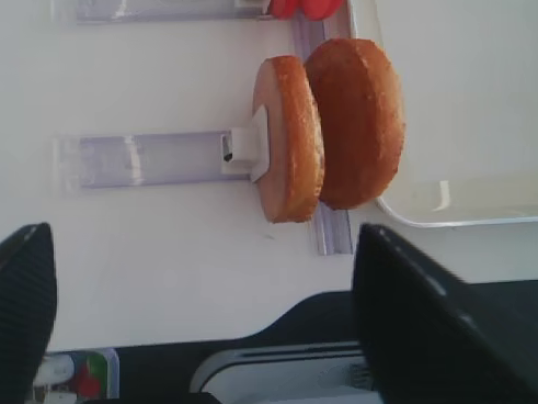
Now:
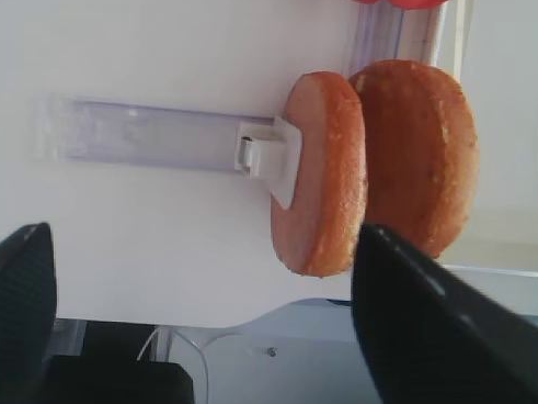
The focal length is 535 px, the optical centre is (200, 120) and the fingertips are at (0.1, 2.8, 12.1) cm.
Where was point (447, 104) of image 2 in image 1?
[362, 48]
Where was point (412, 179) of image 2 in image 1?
[354, 111]
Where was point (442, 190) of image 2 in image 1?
[376, 102]
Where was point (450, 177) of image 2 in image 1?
[378, 90]
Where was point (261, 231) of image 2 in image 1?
[256, 226]
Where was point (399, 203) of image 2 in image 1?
[352, 135]
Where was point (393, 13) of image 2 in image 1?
[319, 34]
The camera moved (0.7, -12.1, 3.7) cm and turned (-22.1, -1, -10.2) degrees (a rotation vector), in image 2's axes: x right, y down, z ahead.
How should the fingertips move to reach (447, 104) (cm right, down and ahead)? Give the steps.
In image 1: (362, 48)
Lens distortion: small
Corrected for the turn = (362, 48) rotated by (22.1, 1, 10.2) degrees = (426, -148)
Parallax in y = -148 - 104 = -252 px
Pixels from centre = -148 - 120 = -268 px
Depth = (focal length * move down - pixels from centre * move ahead) / parallax = (535 * (-12.1) - (-268) * 3.7) / (-252) = (-6473.5 - (-991.6)) / (-252) = -5481.9 / (-252) = 21.8 cm
Right of the camera = (x - centre x) * depth / focal length = (447 - 200) * 21.8 / 535 = 10.1 cm
Down from the camera = (y - centre y) * depth / focal length = (104 - 120) * 21.8 / 535 = -0.7 cm
Offset = (right, down, depth) - fingertips = (10.1, -0.7, 21.8) - (0.1, 2.8, 12.1) = (10.0, -3.5, 9.7) cm
Between the fingers? no
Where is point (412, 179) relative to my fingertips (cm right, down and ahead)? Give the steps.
In image 1: (354, 111)
Lens distortion: small
Corrected for the turn = (354, 111) rotated by (22.1, 1, 10.2) degrees = (395, -75)
Parallax in y = -75 - 179 = -254 px
Pixels from centre = -75 - 120 = -195 px
Depth = (focal length * move down - pixels from centre * move ahead) / parallax = (535 * (-12.1) - (-195) * 3.7) / (-254) = (-6473.5 - (-721.5)) / (-254) = -5752 / (-254) = 22.6 cm
Right of the camera = (x - centre x) * depth / focal length = (412 - 200) * 22.6 / 535 = 9.0 cm
Down from the camera = (y - centre y) * depth / focal length = (179 - 120) * 22.6 / 535 = 2.5 cm
Offset = (right, down, depth) - fingertips = (9.0, 2.5, 22.6) - (0.1, 2.8, 12.1) = (8.9, -0.3, 10.5) cm
Between the fingers? no
